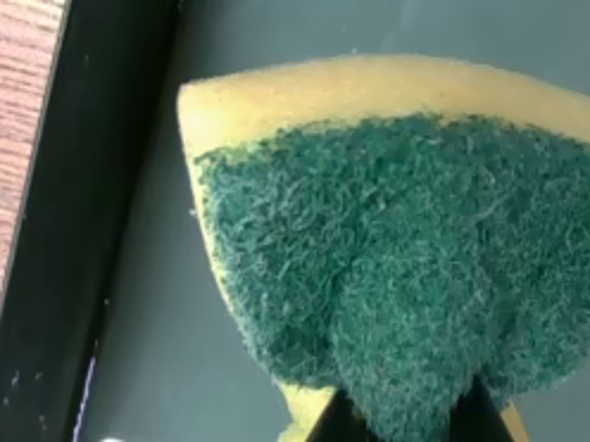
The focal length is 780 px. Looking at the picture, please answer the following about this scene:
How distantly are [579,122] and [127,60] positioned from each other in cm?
10.3

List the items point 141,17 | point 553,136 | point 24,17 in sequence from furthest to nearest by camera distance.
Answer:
point 24,17 > point 141,17 > point 553,136

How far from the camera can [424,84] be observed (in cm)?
9.2

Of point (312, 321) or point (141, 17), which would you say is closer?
point (312, 321)

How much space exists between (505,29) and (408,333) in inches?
4.10

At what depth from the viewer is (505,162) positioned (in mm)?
80

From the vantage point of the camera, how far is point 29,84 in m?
0.188

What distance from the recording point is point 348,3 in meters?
0.169

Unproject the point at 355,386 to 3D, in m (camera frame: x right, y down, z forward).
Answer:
(0.007, 0.017, 0.085)

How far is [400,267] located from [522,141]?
0.019 meters

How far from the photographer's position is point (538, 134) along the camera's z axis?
0.263ft

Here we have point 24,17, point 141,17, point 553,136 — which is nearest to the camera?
point 553,136

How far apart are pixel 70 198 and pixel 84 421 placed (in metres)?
0.066

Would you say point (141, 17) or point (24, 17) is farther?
point (24, 17)

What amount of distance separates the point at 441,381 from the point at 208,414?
121 mm

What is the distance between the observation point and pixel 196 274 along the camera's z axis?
18.8cm

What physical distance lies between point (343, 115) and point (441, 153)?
0.011 meters

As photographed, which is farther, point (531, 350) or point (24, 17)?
point (24, 17)

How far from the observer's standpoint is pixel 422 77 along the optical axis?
95 millimetres

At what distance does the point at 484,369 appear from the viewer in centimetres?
8.8

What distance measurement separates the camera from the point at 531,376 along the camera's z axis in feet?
0.293

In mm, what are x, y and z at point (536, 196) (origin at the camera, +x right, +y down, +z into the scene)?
(26, -3, 81)

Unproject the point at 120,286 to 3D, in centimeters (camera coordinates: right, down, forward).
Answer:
(-4.0, 1.5, 19.1)
